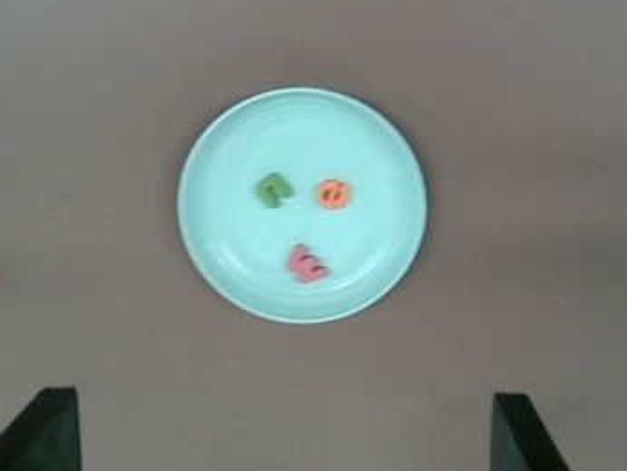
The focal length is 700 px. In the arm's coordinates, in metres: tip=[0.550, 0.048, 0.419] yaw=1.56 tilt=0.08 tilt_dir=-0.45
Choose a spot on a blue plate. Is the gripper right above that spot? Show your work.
Blue plate: at (274, 236)
Where the gripper would land: (337, 128)
Gap right in the picture ≈ -0.055 m
Gap up in the picture ≈ -0.092 m
Picture right, in the arm's axes = (cos(yaw), sin(yaw)) = (cos(1.56), sin(1.56)) = (0.011, 1.000)
Picture up, in the arm's axes = (-sin(yaw), cos(yaw)) = (-1.000, 0.011)
Move = gap right · picture right + gap up · picture up = -0.055 · (0.011, 1.000) + (-0.092) · (-1.000, 0.011) = (0.091, -0.056) m
New position = tip + move = (0.550, 0.048) + (0.091, -0.056) = (0.641, -0.008) m
Distance to move = √(0.091² + (-0.056)²) = 0.107 m
Lined up (within 0.02 m)? 0.107 ≥ 0.02, so no
